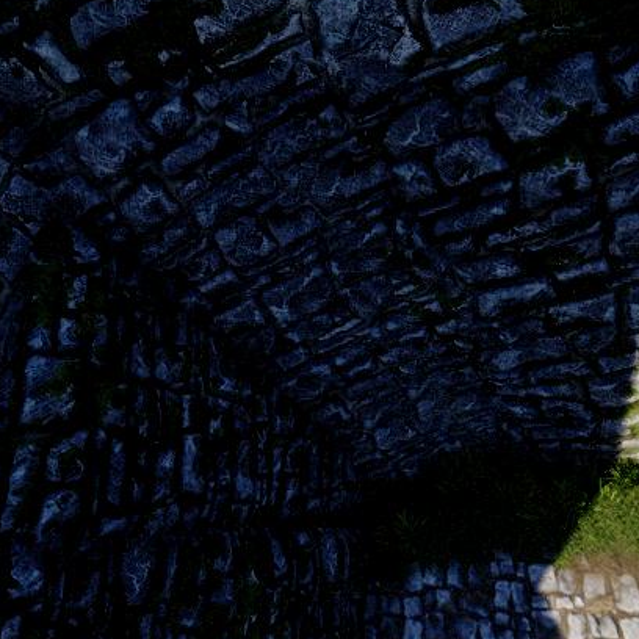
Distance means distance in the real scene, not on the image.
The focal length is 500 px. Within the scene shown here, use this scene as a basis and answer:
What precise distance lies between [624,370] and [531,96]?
3.68 metres

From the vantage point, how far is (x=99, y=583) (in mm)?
4747

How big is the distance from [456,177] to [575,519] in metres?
5.28

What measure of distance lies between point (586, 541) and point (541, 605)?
105cm

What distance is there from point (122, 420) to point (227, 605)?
2.50m

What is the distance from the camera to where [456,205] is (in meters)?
4.89

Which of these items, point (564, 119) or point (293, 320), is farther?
point (293, 320)

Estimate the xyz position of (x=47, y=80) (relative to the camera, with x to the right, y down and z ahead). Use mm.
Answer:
(-2643, -2333, 4760)

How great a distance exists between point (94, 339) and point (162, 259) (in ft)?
4.11

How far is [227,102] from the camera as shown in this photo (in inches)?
183

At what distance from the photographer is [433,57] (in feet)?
13.5

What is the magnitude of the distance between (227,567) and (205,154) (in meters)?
4.61

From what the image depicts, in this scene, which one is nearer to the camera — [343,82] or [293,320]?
[343,82]

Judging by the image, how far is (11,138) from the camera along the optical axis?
16.7ft

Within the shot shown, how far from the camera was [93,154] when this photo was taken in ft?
16.4

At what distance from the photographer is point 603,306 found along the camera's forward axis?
216 inches

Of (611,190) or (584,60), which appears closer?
(584,60)

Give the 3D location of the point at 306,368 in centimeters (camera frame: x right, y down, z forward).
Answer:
(-18, 65, 680)

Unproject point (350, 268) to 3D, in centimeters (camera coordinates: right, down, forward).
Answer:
(35, -60, 581)

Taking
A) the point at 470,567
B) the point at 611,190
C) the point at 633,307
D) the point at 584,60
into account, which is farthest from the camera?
the point at 470,567

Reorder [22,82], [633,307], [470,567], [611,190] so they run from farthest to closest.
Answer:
[470,567] → [633,307] → [22,82] → [611,190]

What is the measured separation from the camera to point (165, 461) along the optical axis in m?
5.40

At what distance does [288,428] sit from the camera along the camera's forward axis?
6.95 m
